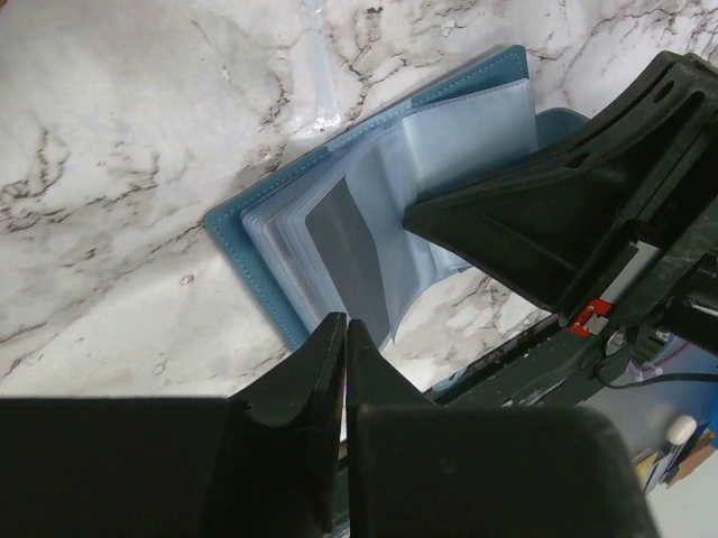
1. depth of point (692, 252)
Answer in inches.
That's 5.8 inches.
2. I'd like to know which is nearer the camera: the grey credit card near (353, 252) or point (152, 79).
Point (152, 79), it seems.
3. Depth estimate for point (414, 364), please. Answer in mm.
Its depth is about 282 millimeters.
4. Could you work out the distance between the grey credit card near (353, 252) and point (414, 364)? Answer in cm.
The distance is about 11.9 centimeters.
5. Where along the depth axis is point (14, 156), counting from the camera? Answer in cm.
About 13.3 centimeters.
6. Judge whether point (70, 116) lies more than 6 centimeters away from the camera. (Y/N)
Y
